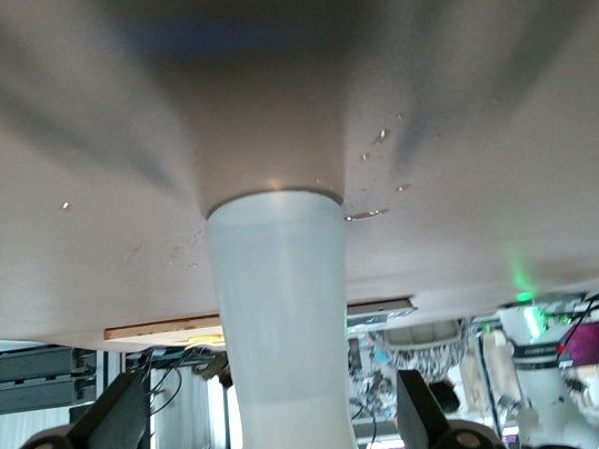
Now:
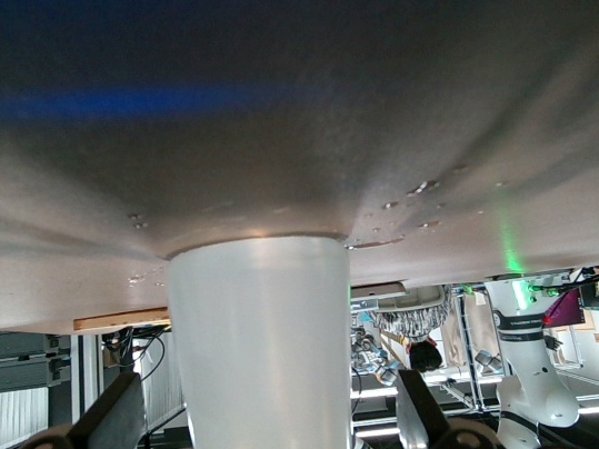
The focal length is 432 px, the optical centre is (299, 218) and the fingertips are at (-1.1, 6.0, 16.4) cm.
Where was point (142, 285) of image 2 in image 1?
[180, 264]
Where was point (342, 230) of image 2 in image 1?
[337, 189]
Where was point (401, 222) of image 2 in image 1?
[380, 183]
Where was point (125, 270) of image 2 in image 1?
[174, 233]
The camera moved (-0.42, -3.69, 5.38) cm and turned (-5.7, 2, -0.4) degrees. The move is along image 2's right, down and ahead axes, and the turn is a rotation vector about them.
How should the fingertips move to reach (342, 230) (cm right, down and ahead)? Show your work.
Match in image 1: (337, 189)
Lens distortion: small
Corrected for the turn = (337, 189) rotated by (5.7, -2, 0.4) degrees = (323, 146)
Parallax in y = 146 − 230 = -84 px
Pixels from centre = 146 − 218 = -72 px
Depth = (focal length × move down − pixels from centre × move ahead) / parallax = (432 × (-3.69) − (-72) × 5.38) / (-84) = (-1594.08 − (-387.36)) / (-84) = -1206.72 / (-84) = 14.4 cm
Right of the camera = (x − centre x) × depth / focal length = (342 − 299) × 14.4 / 432 = 1.4 cm
Down from the camera = (y − centre y) × depth / focal length = (230 − 218) × 14.4 / 432 = 0.4 cm
From the fingertips = (right, down, depth) − fingertips = (1.4, 0.4, 14.4) − (-1.1, 6.0, 16.4) = (2.5, -5.6, -2.0) cm
Is that point where the fingertips would close? no
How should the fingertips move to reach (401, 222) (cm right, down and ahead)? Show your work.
Match in image 1: (380, 183)
Lens distortion: small
Corrected for the turn = (380, 183) rotated by (5.7, -2, 0.4) degrees = (366, 140)
Parallax in y = 140 − 222 = -82 px
Pixels from centre = 140 − 218 = -78 px
Depth = (focal length × move down − pixels from centre × move ahead) / parallax = (432 × (-3.69) − (-78) × 5.38) / (-82) = (-1594.08 − (-419.64)) / (-82) = -1174.44 / (-82) = 14.3 cm
Right of the camera = (x − centre x) × depth / focal length = (401 − 299) × 14.3 / 432 = 3.4 cm
Down from the camera = (y − centre y) × depth / focal length = (222 − 218) × 14.3 / 432 = 0.1 cm
From the fingertips = (right, down, depth) − fingertips = (3.4, 0.1, 14.3) − (-1.1, 6.0, 16.4) = (4.5, -5.9, -2.1) cm
Is that point where the fingertips would close? no
